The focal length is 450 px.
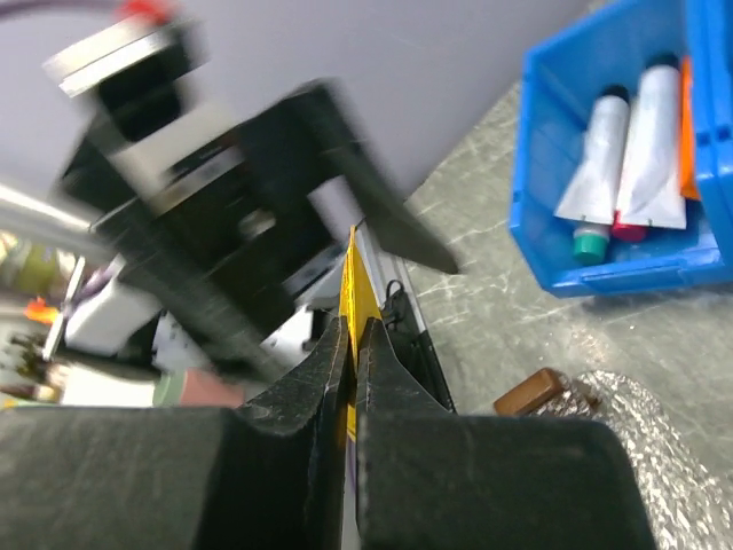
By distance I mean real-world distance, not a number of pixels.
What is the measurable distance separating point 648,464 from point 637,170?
0.794ft

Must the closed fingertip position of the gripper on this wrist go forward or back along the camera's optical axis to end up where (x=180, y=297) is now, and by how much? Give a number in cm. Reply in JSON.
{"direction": "forward", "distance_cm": 4.8}

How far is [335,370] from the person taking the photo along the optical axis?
3.80 inches

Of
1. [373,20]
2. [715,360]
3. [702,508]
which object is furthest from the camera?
[373,20]

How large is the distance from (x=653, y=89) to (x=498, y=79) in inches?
11.33

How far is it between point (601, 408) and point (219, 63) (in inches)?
22.74

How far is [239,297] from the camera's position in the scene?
237mm

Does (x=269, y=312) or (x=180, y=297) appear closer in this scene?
(x=180, y=297)

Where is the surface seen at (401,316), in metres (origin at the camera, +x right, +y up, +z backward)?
(0.036, -0.060, -0.616)

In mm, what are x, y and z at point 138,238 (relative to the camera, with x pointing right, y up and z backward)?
(-101, 14, -191)

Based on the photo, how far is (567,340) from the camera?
0.43 meters

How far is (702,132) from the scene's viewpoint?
0.955ft

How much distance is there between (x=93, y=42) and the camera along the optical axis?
180mm

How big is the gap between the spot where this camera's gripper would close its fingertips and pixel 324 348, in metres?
0.04

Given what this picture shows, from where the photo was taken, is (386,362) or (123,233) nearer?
(386,362)

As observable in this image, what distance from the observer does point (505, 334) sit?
0.49m

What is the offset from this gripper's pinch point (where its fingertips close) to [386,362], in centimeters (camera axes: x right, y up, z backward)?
(0.8, -0.2, 4.8)

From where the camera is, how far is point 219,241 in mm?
233

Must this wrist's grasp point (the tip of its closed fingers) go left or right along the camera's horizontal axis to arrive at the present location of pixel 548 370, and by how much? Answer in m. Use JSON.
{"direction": "right", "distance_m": 0.141}

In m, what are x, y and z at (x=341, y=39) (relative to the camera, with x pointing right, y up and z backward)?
(-0.043, 0.301, -0.578)

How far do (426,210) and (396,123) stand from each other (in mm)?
137

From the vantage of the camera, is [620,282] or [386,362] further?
[620,282]

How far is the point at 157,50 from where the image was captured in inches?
7.37

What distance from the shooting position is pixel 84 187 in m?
0.25

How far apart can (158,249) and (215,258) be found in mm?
40

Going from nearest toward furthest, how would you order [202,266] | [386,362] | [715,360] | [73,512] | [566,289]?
[73,512] < [386,362] < [202,266] < [715,360] < [566,289]
